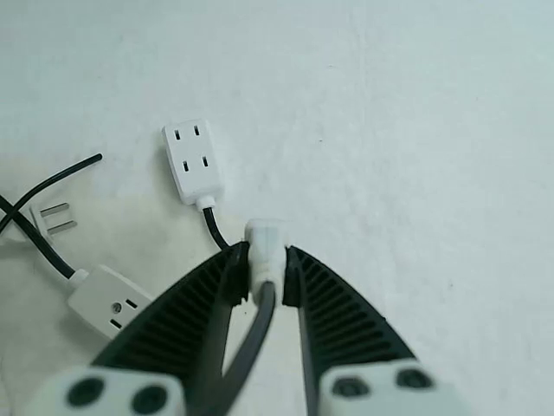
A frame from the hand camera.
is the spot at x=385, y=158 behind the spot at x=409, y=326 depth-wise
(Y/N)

Y

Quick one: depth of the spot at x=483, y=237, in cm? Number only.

25.1

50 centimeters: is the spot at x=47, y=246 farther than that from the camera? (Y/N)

N

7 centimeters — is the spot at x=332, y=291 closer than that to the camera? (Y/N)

N

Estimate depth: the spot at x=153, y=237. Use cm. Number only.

24.2

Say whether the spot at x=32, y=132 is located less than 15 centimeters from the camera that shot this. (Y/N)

N

